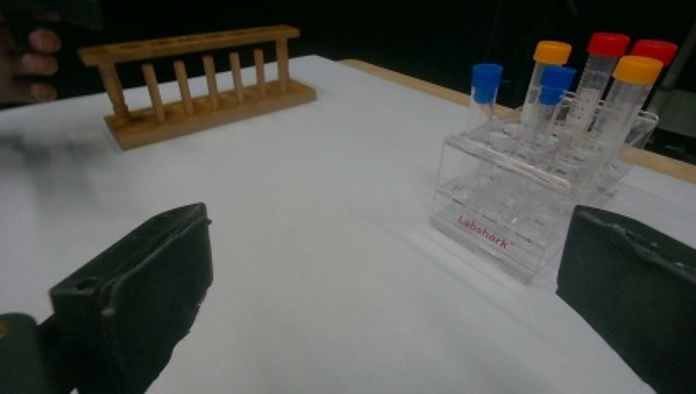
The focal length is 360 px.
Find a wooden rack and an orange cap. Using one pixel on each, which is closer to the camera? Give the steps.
Wooden rack: pixel (151, 125), depth ≈ 37.4 cm
Orange cap: pixel (639, 69), depth ≈ 20.2 cm
Compare the depths: 20.2 < 37.4
Closer to the camera: orange cap
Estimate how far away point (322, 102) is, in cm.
47.9
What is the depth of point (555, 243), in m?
0.21
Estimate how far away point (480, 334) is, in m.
0.19
